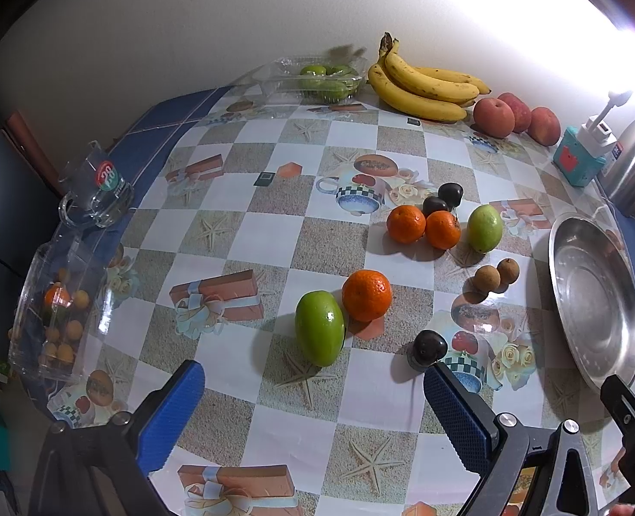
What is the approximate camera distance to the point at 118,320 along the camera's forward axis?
0.740 ft

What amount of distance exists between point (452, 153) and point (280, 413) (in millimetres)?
363

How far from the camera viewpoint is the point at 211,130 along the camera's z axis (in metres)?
0.37

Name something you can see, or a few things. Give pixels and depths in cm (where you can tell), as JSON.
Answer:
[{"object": "dark plum", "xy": [429, 346], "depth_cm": 17.5}, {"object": "glass mug", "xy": [94, 193]}, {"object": "pale green fruit", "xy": [484, 228], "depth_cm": 21.2}, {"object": "green mango", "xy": [320, 327], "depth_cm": 17.8}]

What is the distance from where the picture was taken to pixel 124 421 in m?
0.05

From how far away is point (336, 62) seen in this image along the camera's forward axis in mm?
410

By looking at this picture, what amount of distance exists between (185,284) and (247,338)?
91mm

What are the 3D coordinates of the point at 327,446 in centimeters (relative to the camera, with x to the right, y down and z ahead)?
(0.8, 14.0, 16.1)

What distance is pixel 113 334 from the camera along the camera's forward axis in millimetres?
218

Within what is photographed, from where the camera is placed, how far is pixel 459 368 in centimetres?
18.0

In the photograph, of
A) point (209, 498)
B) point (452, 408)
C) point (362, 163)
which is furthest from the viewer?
point (362, 163)

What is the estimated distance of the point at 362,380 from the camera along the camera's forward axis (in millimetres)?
186

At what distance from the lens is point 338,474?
14.8 centimetres

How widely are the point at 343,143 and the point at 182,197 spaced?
8.63 inches

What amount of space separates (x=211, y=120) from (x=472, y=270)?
17.95 inches

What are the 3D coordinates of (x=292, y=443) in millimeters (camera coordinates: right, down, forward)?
(-18, 139, 163)

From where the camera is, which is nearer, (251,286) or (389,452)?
(389,452)
